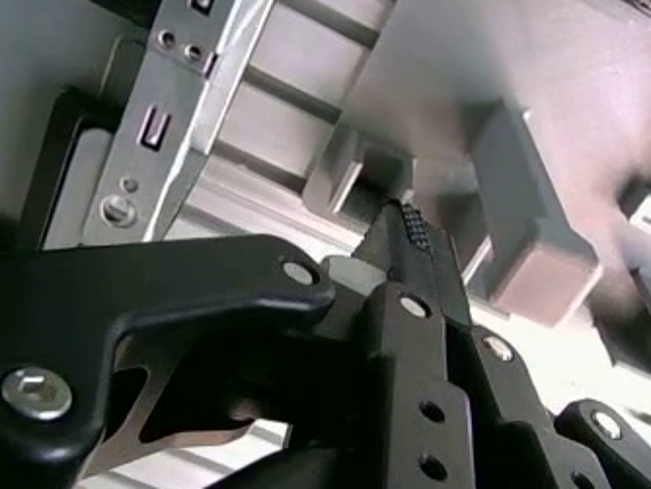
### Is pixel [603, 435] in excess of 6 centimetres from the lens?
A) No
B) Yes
B

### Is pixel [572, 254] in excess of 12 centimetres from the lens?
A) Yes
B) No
A

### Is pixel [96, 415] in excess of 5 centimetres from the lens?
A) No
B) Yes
B

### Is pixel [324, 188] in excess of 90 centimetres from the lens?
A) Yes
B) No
B

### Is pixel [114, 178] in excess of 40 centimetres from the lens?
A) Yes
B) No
B

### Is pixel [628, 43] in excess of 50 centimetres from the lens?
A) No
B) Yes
A

